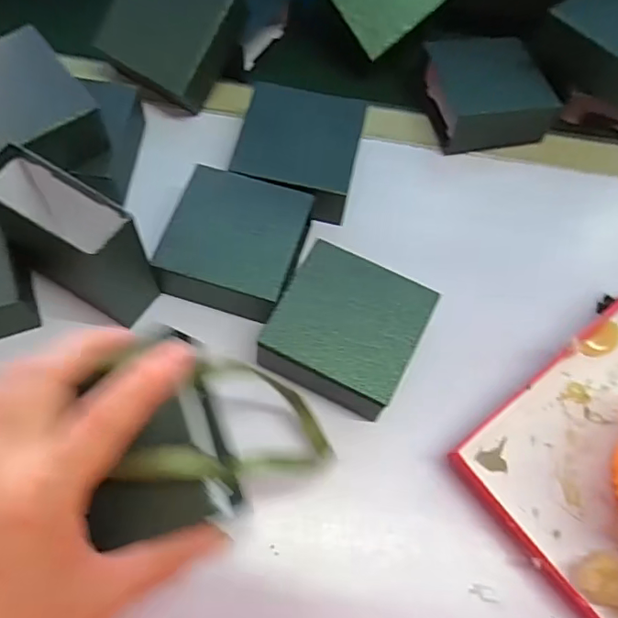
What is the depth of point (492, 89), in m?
0.420
